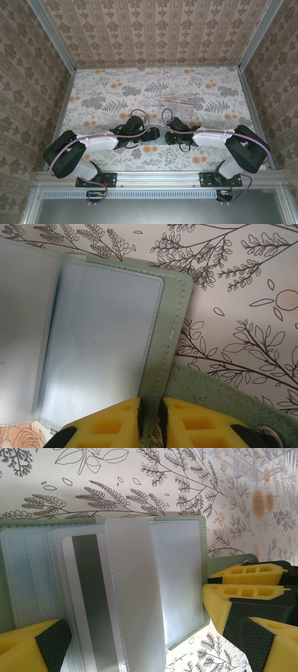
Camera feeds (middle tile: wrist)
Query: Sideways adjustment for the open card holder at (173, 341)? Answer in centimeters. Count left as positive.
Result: -1.0
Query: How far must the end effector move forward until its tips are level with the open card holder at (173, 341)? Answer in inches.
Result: 0.4
